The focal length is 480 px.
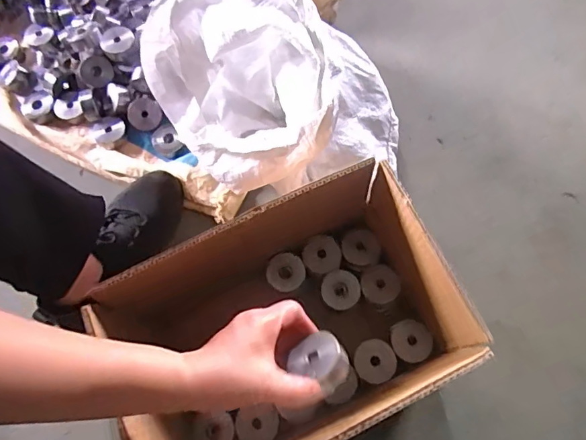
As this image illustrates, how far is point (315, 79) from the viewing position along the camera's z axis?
0.464m

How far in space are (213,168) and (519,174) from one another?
1.445 feet

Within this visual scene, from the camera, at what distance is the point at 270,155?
49.8cm

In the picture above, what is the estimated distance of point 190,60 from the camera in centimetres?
60.8

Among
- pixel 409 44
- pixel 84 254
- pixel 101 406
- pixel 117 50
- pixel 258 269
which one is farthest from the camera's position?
pixel 409 44

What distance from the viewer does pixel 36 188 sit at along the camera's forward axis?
467mm

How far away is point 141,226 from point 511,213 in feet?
1.648

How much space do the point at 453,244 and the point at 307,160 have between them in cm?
26.6

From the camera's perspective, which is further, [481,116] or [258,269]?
[481,116]

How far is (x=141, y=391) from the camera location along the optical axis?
1.154 ft

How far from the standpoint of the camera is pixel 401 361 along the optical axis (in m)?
0.560

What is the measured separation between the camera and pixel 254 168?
528 millimetres

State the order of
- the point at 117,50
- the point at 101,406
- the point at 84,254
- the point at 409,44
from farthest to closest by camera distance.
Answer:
the point at 409,44 → the point at 117,50 → the point at 84,254 → the point at 101,406

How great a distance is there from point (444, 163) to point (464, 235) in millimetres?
119

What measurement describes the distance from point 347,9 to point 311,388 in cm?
65.0

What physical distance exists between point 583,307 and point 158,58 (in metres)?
0.651

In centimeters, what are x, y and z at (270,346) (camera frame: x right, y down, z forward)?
(-1.7, 9.8, 38.9)

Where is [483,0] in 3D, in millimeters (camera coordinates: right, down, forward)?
(324, -374, 778)

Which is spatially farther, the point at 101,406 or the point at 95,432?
the point at 95,432

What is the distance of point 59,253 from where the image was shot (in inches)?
20.69

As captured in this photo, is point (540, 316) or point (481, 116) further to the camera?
point (481, 116)

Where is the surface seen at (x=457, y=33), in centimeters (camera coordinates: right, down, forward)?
(27.5, -31.2, 77.1)

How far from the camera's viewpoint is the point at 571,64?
0.740 m
